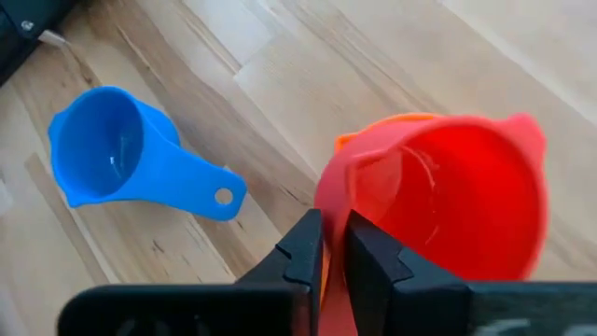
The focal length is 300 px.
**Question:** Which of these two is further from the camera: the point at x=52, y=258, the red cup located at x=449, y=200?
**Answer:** The point at x=52, y=258

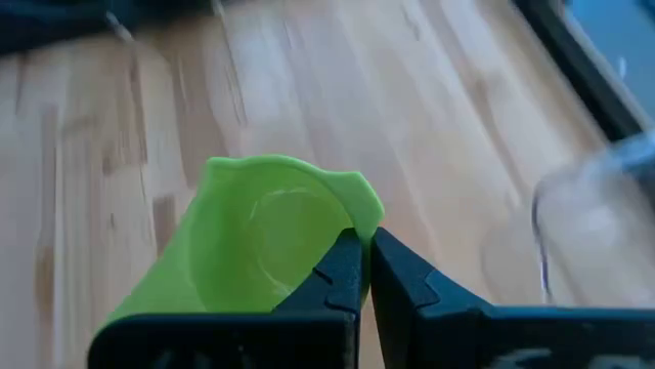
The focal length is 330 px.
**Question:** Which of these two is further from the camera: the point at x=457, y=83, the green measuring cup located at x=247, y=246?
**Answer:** The point at x=457, y=83

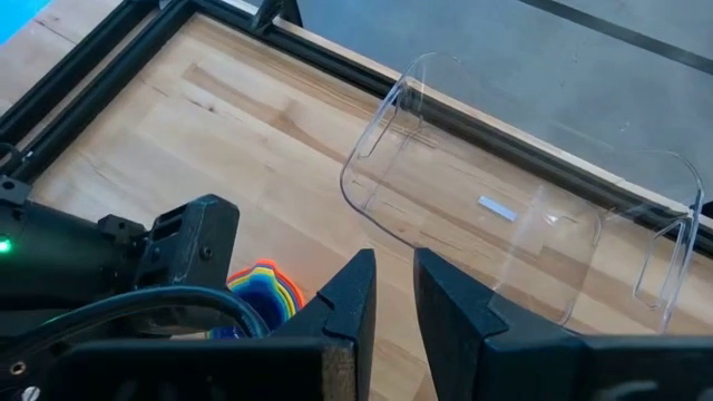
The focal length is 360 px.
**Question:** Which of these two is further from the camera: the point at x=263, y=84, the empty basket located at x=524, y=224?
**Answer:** The point at x=263, y=84

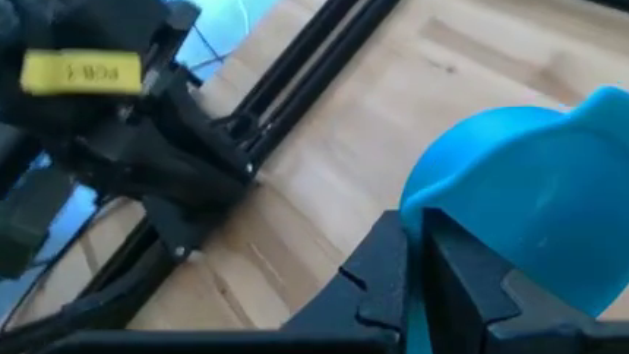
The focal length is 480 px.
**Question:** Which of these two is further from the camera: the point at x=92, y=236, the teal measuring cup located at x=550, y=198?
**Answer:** The point at x=92, y=236

